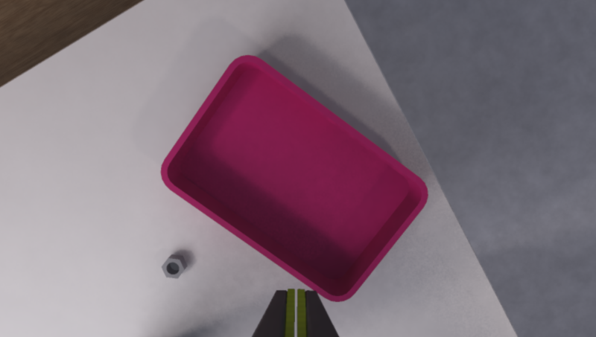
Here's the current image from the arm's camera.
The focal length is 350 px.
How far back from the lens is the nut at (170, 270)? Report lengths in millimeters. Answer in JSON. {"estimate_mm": 455}
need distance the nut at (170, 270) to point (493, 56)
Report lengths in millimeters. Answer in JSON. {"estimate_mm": 1015}
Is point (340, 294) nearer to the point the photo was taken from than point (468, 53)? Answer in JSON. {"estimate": true}
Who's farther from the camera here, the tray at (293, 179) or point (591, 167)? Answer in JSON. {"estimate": "point (591, 167)"}
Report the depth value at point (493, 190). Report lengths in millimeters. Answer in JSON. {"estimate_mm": 1060}
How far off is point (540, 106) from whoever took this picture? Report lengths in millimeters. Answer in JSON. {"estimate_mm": 1029}
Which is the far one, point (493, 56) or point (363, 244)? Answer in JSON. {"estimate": "point (493, 56)"}
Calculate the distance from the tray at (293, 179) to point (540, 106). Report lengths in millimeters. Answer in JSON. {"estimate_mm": 937}
